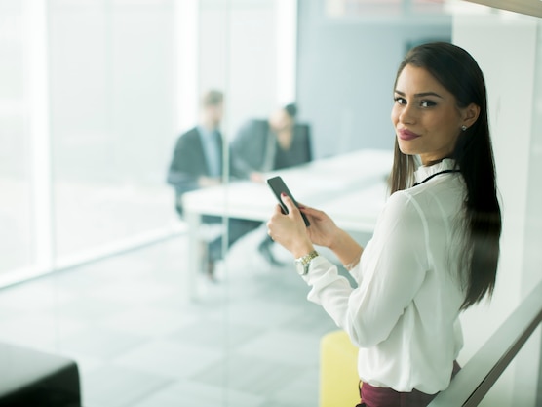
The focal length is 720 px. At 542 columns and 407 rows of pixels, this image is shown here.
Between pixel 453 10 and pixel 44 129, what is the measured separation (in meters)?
2.64

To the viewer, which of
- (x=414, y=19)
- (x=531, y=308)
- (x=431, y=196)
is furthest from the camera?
(x=414, y=19)

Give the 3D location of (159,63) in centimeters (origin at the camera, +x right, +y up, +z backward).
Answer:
(-69, 86, -443)

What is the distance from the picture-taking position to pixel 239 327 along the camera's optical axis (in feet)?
12.7

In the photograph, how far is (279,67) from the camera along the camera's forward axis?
137 inches

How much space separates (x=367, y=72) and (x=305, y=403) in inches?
58.8

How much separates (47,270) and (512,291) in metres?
2.71

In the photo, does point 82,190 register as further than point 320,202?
Yes

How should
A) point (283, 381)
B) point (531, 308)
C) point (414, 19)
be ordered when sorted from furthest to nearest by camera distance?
point (283, 381)
point (414, 19)
point (531, 308)

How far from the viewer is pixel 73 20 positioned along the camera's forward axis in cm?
389

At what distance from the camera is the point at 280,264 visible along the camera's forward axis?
131 inches

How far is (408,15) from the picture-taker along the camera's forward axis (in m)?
2.90

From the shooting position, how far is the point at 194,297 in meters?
4.09

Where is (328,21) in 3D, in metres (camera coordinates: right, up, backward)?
(0.25, 0.80, -3.19)

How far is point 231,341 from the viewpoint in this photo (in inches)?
151

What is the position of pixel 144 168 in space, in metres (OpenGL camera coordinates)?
(-0.78, 0.22, -4.48)

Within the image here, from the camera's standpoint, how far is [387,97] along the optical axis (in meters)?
2.36

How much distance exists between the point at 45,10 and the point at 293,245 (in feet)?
9.16

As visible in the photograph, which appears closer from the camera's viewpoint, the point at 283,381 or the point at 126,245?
the point at 283,381

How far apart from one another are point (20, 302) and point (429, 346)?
2.83m

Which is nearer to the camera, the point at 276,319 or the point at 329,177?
the point at 329,177

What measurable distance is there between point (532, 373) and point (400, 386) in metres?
1.19

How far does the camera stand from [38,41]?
12.0 feet
